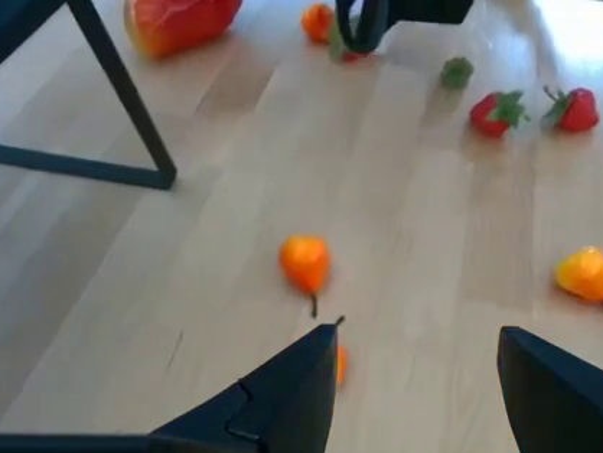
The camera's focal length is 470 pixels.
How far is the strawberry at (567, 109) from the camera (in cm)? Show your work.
Actual size ≈ 3.5 cm
Opposite edges: (550, 109), (596, 109)
Apparent size = 596 - 550 = 46 px
Depth = focal length * actual size / apparent size = 470 * 3.5 / 46 = 35.8 cm
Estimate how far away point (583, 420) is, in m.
0.070
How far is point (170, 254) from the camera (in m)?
0.312
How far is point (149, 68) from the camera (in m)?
0.420
